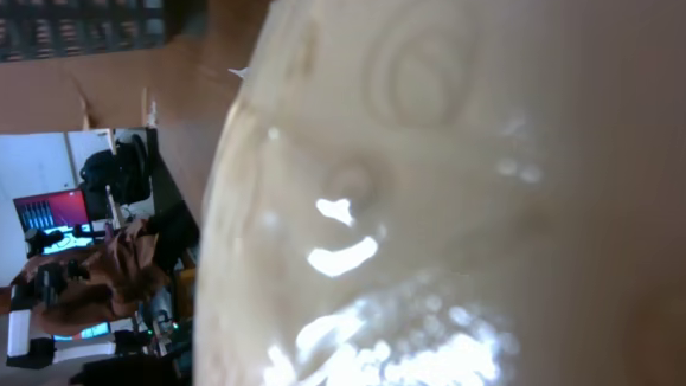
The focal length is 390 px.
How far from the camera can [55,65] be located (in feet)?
2.08

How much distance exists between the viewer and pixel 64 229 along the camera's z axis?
2.56 metres

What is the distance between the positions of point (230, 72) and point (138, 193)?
400.6 cm

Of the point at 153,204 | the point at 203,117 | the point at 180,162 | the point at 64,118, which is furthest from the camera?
the point at 153,204

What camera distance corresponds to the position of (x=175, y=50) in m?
0.52

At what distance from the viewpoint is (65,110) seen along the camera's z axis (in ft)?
2.22

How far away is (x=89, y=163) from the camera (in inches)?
154.71

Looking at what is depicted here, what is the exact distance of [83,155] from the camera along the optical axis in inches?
162.20

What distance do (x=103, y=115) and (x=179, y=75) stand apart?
12.08 inches

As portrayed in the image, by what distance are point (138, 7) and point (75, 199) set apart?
2.92 m

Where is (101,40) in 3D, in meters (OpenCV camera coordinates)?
(-0.222, -0.140, 0.339)

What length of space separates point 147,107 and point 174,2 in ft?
1.53

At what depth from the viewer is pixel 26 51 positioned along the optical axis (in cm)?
31.9

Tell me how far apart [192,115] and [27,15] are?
21.3cm

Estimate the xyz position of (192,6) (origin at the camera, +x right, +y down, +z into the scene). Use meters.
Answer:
(-0.149, -0.185, 0.369)

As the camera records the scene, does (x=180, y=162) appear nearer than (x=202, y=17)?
No

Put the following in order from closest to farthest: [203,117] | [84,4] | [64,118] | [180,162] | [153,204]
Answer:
[84,4] < [203,117] < [180,162] < [64,118] < [153,204]

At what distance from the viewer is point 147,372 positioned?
0.32 m

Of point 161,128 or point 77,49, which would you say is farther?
point 161,128

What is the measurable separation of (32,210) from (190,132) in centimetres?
275.4

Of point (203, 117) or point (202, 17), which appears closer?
point (202, 17)

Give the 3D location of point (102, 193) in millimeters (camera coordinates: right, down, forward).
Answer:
(-1955, 5, 3038)

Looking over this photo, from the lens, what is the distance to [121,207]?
3399 mm
